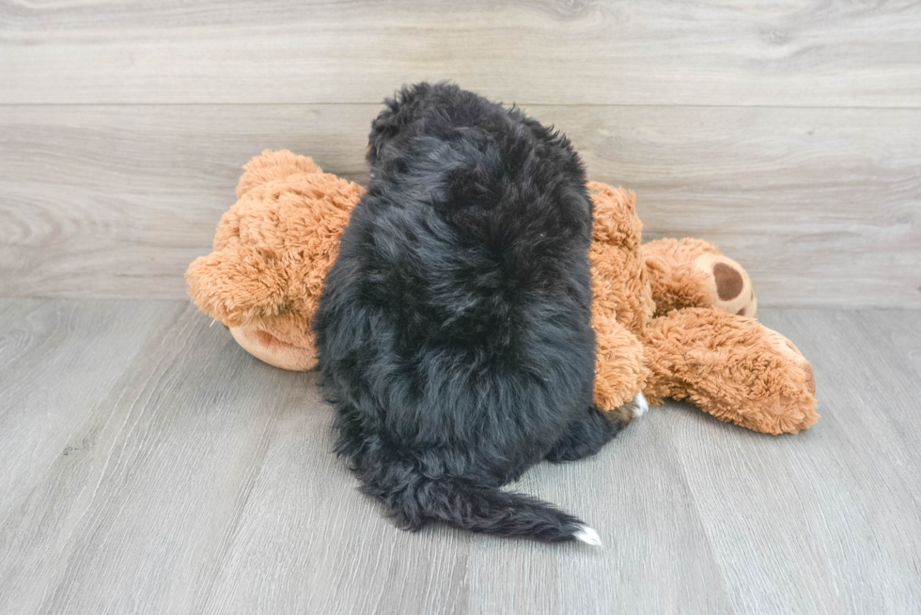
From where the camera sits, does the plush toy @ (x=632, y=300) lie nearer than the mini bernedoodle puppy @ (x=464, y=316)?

No.

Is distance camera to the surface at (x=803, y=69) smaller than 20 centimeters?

No.

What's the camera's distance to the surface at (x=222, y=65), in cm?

Somewhere near 61.2 centimeters.

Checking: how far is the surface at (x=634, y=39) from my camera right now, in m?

Looks like 0.593 meters.

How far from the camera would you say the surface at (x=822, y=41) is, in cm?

The depth is 59.3 centimeters.

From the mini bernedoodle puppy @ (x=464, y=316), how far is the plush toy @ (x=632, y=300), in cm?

About 15.8 centimeters apart.

